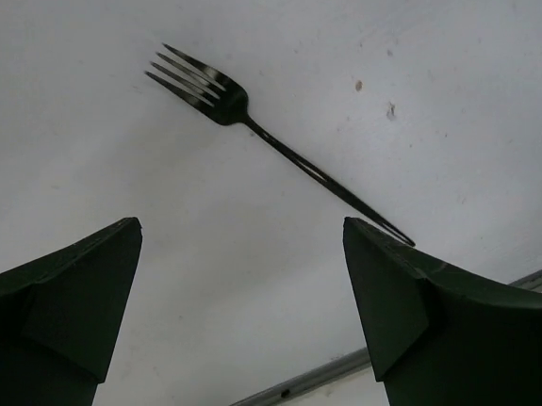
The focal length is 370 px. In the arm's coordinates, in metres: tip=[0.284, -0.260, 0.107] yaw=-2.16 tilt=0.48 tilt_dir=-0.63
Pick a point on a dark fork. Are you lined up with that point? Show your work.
Dark fork: pixel (216, 94)
Spot straight below the gripper: (241, 152)
Error right in the image ≈ -0.014 m
Error up in the image ≈ 0.037 m
Image right, in the arm's axes = (cos(yaw), sin(yaw)) = (cos(-2.16), sin(-2.16)) = (-0.556, -0.831)
Image up, in the arm's axes = (-sin(yaw), cos(yaw)) = (0.831, -0.556)
Move = error right × image right + error up × image up = -0.014 × (-0.556, -0.831) + 0.037 × (0.831, -0.556) = (0.039, -0.009) m
Target = tip + move = (0.284, -0.260) + (0.039, -0.009) = (0.323, -0.269) m
Distance to move = √(0.039² + (-0.009)²) = 0.040 m
Lined up (within 0.02 m)? 0.040 ≥ 0.02, so no
